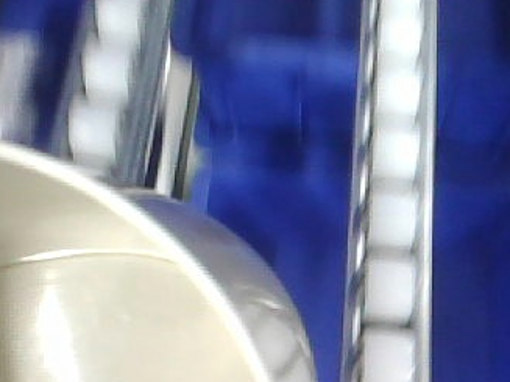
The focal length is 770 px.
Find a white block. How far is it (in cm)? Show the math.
Pixel: (389, 348)
Edge pixels: (362, 364), (413, 367)
Apparent size = sqrt((413 - 362)**2 + (367 - 364)**2) = 51 px
True size ~ 2.2 cm
Distance = focal length * true size / apparent size = 770 * 2.2 / 51 = 33.2 cm
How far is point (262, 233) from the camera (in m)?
0.86
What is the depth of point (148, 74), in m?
0.41
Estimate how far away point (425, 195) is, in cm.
37.1
